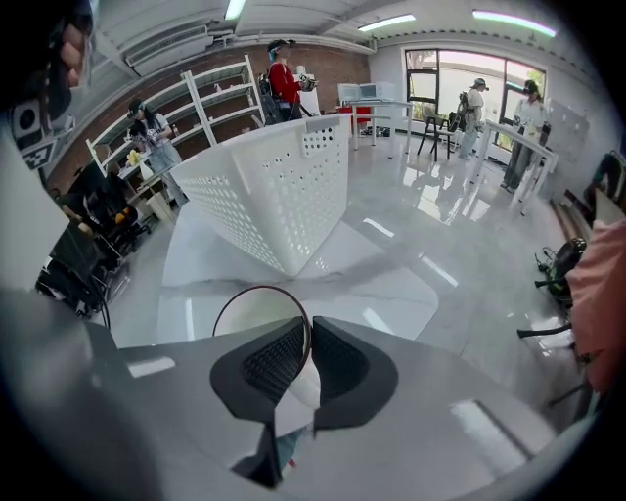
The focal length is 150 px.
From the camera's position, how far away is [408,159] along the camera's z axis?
170.5 centimetres

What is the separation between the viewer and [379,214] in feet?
3.283

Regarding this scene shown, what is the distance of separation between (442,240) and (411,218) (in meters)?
0.261

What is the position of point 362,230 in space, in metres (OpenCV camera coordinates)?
(0.338, -0.104, 0.924)

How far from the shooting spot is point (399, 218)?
94.0 cm

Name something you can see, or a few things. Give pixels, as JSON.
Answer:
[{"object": "cup", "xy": [256, 311]}]

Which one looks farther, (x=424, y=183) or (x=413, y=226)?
(x=424, y=183)

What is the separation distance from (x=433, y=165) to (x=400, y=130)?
9.916 ft

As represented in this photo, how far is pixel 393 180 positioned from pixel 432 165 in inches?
37.40

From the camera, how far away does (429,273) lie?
2.108 ft

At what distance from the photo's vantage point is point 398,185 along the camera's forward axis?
1252 millimetres

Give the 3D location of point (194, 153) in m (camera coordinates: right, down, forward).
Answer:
(-2.298, -1.852, 2.194)

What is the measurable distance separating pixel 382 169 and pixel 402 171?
232 mm

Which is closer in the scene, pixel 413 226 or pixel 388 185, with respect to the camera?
pixel 413 226

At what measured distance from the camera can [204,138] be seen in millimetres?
2137

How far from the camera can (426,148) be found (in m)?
2.126

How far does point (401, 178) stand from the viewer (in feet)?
4.387

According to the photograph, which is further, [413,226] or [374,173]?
[374,173]
